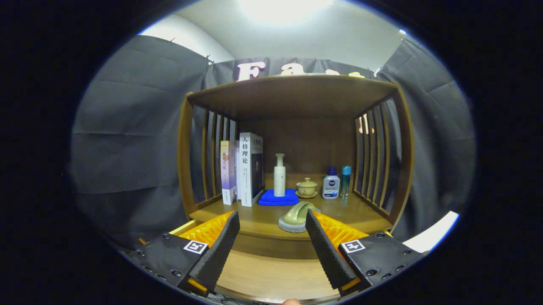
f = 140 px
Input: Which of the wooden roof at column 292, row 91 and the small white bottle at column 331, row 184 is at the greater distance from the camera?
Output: the small white bottle
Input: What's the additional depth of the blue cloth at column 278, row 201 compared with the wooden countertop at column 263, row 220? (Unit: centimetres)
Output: about 10.8 cm
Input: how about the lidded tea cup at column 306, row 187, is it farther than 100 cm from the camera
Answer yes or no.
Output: no
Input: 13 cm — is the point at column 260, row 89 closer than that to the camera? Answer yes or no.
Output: no
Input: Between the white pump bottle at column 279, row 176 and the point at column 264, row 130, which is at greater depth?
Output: the point at column 264, row 130
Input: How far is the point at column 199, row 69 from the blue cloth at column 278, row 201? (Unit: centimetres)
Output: about 142.3 cm
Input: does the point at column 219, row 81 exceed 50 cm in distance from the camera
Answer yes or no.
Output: yes
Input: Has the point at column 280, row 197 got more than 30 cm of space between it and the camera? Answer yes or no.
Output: yes
